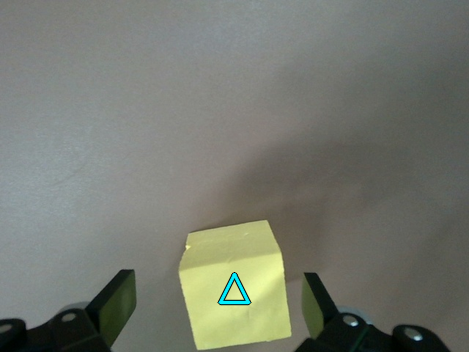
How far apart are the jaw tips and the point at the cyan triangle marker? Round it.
1 cm
